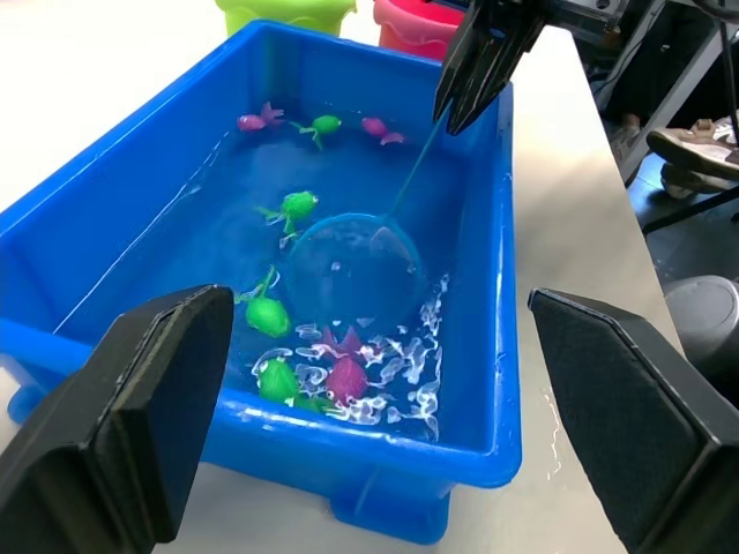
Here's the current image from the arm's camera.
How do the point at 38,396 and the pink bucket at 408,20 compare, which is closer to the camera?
the point at 38,396
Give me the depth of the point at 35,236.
6.6 inches
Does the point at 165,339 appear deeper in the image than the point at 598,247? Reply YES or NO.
NO
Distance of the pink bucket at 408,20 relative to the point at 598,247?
9.3 inches
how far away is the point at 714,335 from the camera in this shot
12.9 inches
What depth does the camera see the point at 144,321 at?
2.8 inches
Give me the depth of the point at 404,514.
6.9 inches
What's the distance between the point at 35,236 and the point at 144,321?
5.2 inches
